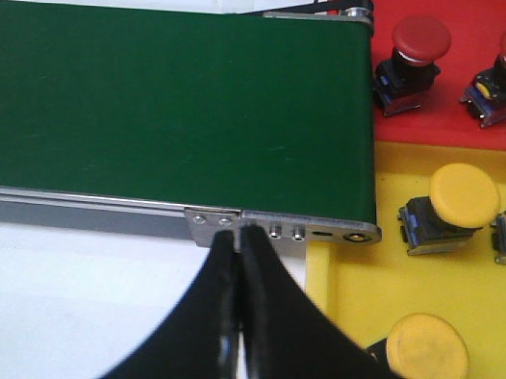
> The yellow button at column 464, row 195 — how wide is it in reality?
About 37 millimeters.
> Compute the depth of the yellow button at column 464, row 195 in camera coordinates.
About 266 millimeters.
